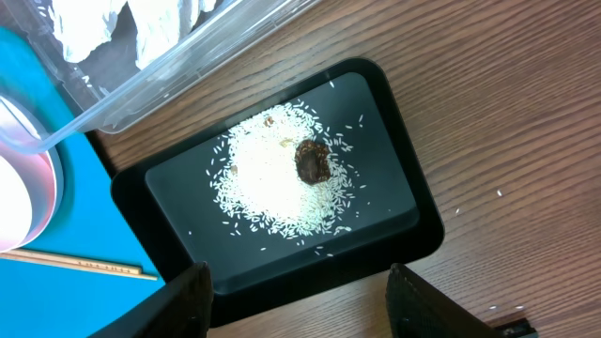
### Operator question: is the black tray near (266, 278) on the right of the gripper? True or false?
False.

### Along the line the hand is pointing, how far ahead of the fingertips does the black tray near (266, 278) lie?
0.188 m.

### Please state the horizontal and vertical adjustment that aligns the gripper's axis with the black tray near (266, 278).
0.037 m left and 0.184 m down.

